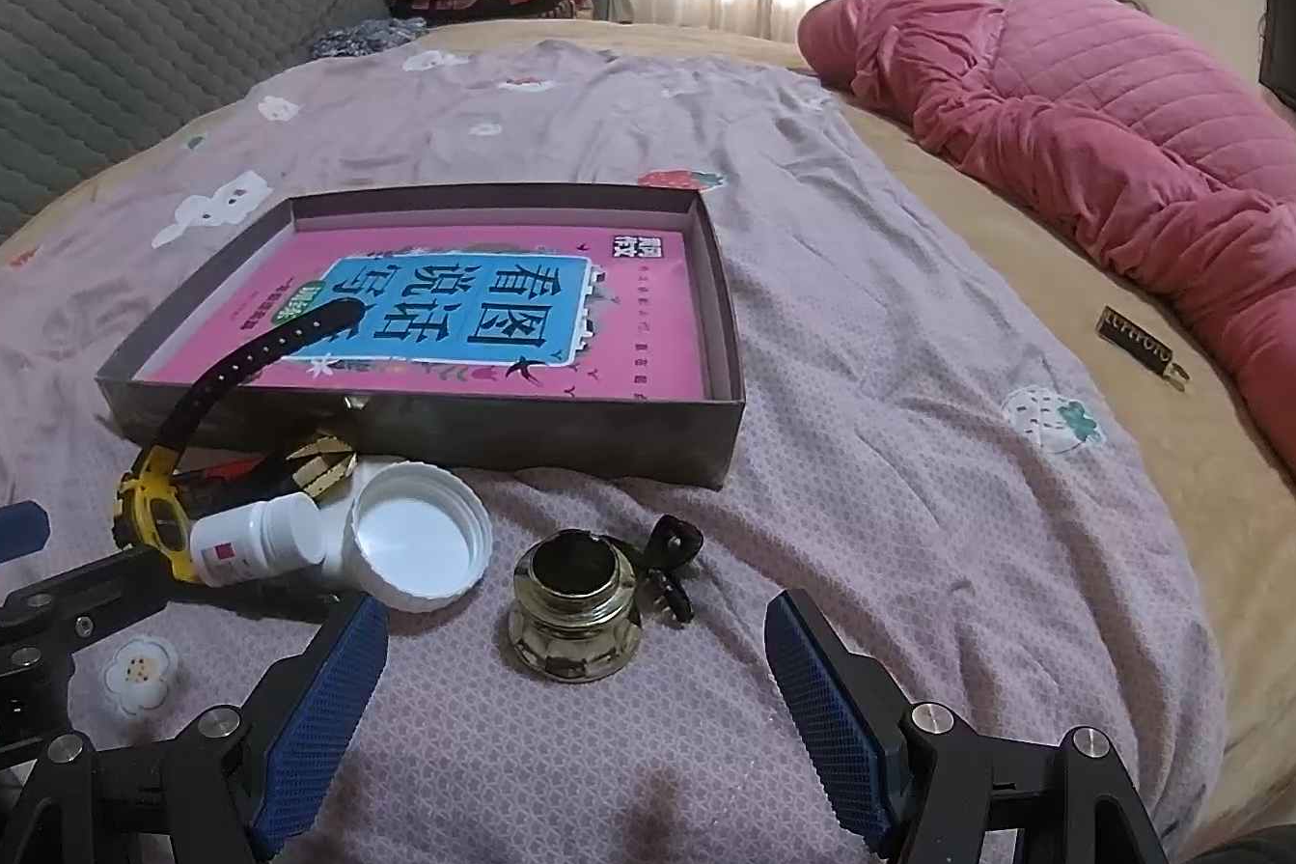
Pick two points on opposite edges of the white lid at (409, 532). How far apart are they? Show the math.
True size ≈ 5.0 cm
Opposite edges: (357, 495), (477, 581)
Size in the image = √((477 - 357)² + (581 - 495)²) = 148 px
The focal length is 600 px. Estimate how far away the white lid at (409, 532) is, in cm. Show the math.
Distance from the camera = focal length · true size / size in the image = 600 · 5.0 / 148 = 20.3 cm
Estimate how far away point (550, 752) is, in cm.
15.4
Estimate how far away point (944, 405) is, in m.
0.262
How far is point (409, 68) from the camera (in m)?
0.821
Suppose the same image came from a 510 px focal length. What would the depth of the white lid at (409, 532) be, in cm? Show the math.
Distance from the camera = focal length · true size / size in the image = 510 · 5.0 / 148 = 17.2 cm
